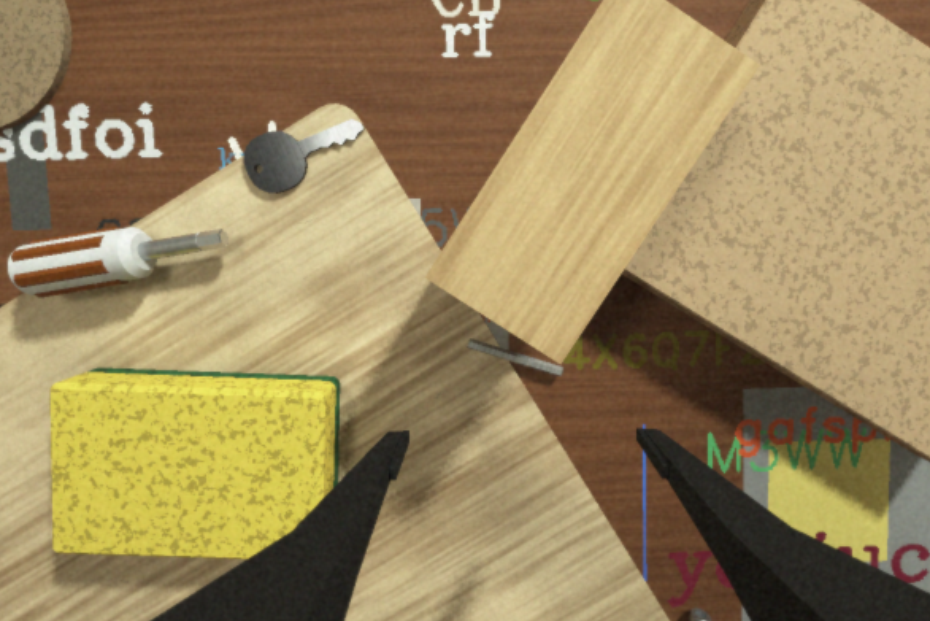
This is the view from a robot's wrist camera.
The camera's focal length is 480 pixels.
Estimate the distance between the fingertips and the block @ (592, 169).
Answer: roughly 0.086 metres
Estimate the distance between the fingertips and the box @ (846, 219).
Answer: roughly 0.160 metres
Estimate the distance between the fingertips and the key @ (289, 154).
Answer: roughly 0.154 metres
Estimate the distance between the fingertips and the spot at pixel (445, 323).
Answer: roughly 0.080 metres
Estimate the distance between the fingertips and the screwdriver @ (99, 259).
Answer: roughly 0.182 metres
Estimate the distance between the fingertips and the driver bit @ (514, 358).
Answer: roughly 0.067 metres
